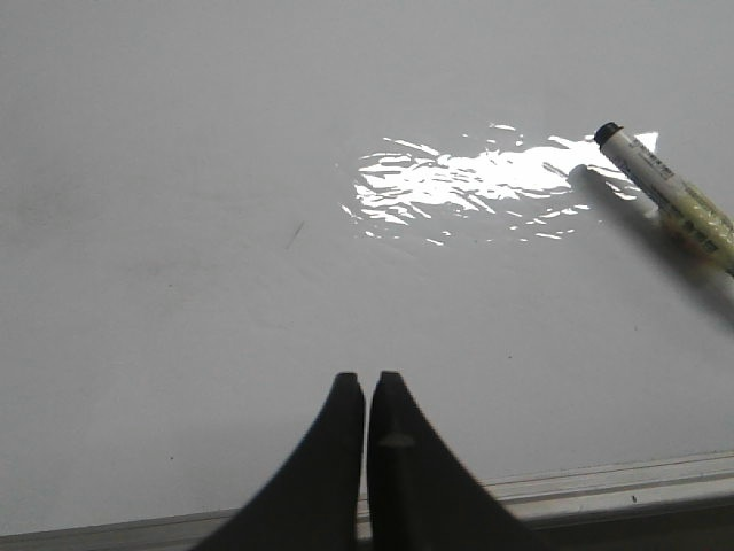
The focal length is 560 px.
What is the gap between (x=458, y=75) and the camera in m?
0.318

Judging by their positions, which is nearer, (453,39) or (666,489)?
(666,489)

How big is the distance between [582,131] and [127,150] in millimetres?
240

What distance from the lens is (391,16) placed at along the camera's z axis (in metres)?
0.330

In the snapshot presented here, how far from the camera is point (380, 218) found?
28.5 cm

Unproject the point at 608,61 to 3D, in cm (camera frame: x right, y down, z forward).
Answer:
(13.6, -10.8, 32.3)

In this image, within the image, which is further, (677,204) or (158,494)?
(677,204)

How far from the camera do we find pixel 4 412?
24.4 cm

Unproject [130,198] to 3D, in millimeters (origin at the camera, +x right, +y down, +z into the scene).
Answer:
(-118, -27, 284)

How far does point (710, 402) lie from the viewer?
255mm

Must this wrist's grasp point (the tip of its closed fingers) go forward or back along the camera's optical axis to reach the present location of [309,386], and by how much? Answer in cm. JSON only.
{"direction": "forward", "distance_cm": 13.7}

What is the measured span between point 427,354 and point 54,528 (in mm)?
169

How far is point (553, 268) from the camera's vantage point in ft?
0.909

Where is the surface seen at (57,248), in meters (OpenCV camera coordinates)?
(-0.148, -0.002, 0.272)

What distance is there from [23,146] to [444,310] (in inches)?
9.02

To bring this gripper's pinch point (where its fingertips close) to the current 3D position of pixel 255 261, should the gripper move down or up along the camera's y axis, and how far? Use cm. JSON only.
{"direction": "up", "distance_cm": 2.9}

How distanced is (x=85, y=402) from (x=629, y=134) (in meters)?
0.280

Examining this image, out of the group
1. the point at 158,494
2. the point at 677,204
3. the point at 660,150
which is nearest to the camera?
the point at 158,494

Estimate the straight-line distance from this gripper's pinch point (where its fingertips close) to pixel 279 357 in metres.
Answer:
0.147

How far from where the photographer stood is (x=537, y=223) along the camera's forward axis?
28.6 cm

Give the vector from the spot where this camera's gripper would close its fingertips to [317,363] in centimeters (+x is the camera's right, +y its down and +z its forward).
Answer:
(-2.3, 1.7, 14.0)

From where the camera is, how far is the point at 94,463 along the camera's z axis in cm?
23.8

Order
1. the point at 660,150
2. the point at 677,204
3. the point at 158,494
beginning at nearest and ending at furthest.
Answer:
the point at 158,494, the point at 677,204, the point at 660,150

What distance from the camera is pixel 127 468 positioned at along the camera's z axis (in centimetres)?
23.7

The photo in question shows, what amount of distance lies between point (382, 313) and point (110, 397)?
0.410ft

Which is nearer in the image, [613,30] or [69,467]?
[69,467]

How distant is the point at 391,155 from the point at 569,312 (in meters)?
0.119
